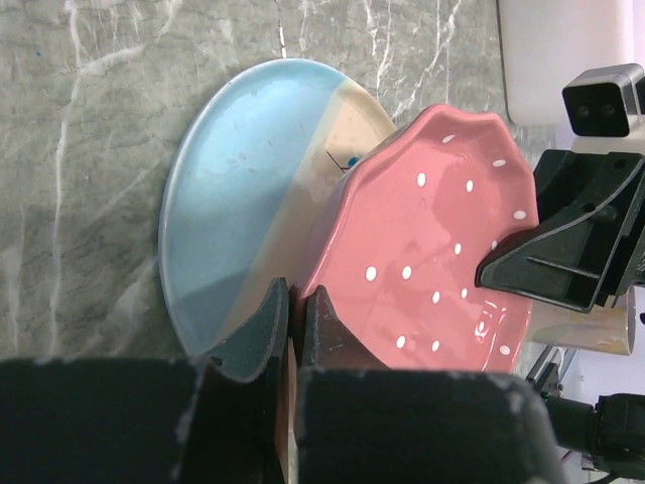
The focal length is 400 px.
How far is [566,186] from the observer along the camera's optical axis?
0.270 metres

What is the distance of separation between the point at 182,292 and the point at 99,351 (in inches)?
1.51

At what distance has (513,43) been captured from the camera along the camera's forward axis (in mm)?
461

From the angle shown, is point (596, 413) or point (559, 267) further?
point (596, 413)

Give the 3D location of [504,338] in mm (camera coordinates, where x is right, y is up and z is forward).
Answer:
(117, -60, 250)

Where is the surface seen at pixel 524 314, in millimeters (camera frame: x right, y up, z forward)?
(131, -45, 252)

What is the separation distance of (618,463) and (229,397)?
1.903 ft

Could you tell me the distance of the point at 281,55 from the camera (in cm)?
22.4

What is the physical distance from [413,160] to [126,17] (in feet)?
0.450

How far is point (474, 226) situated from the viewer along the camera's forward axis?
221 mm

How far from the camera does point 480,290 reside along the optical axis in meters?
0.235

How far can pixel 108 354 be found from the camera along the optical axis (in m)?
0.157

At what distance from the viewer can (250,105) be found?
196 mm

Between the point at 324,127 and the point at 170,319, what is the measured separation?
0.138 metres

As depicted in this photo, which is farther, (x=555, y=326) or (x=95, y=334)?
(x=555, y=326)

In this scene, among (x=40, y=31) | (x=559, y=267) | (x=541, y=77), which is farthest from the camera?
(x=541, y=77)

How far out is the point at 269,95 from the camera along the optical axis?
0.673 ft

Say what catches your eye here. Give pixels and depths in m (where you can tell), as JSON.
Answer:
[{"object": "pink plate", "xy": [433, 242], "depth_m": 0.201}, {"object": "leaf sprig", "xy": [353, 161]}]
